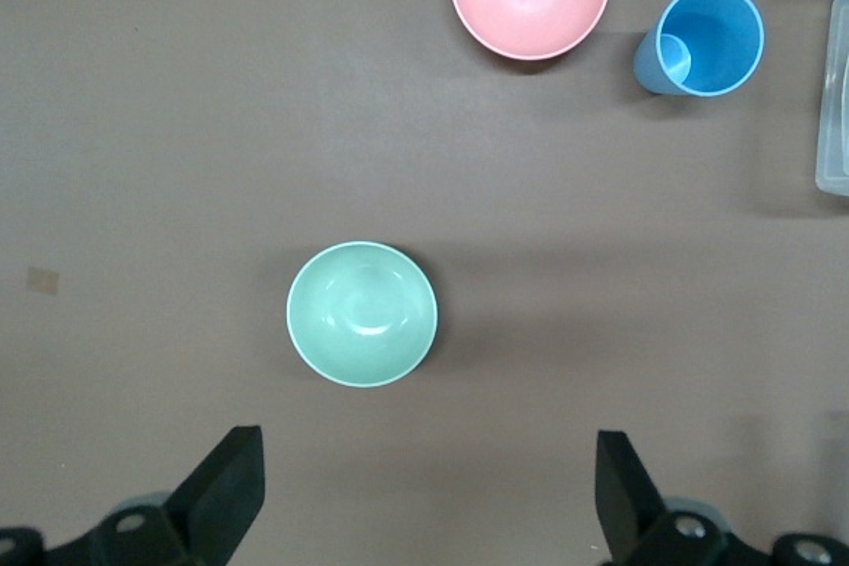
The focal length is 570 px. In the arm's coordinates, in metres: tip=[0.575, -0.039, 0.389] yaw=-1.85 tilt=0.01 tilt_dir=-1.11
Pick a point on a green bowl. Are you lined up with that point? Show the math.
Green bowl: at (362, 313)
Where the gripper would land: (453, 254)
Offset right in the picture ≈ -0.090 m
Offset up in the picture ≈ -0.057 m
Picture right, in the arm's axes = (cos(yaw), sin(yaw)) = (cos(-1.85), sin(-1.85)) = (-0.276, -0.961)
Picture up, in the arm's axes = (-sin(yaw), cos(yaw)) = (0.961, -0.276)
Move = offset right × picture right + offset up × picture up = -0.090 × (-0.276, -0.961) + (-0.057) × (0.961, -0.276) = (-0.030, 0.102) m
New position = tip + move = (0.575, -0.039) + (-0.030, 0.102) = (0.545, 0.063) m
Length of the move = √((-0.030)² + 0.102²) = 0.106 m
Lined up (within 0.02 m)? 0.106 ≥ 0.02, so no
